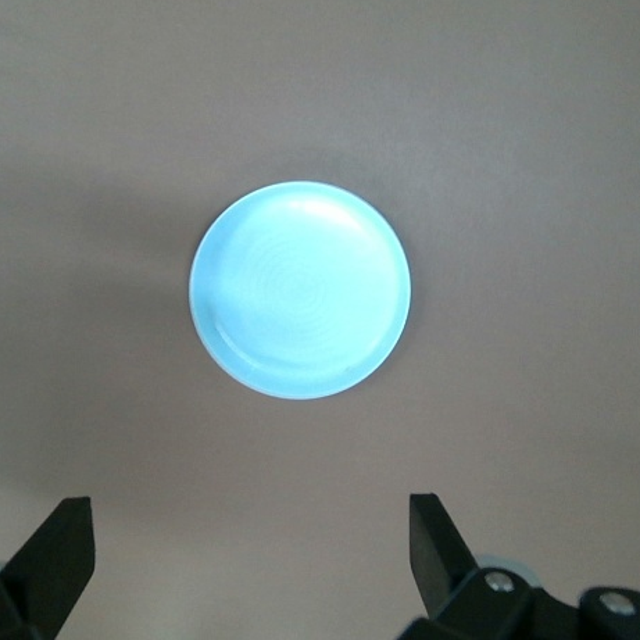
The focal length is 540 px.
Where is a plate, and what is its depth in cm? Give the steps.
Position in the image: (300, 286)
Edges: (189, 290), (410, 290)
Size in the image = 410 - 189 = 221 px
Actual size ≈ 18.7 cm
Depth = focal length × actual size / size in the image = 540 × 18.7 / 221 = 45.7 cm
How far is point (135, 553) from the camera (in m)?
0.525
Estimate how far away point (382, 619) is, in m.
0.531
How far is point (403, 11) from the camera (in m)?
0.419
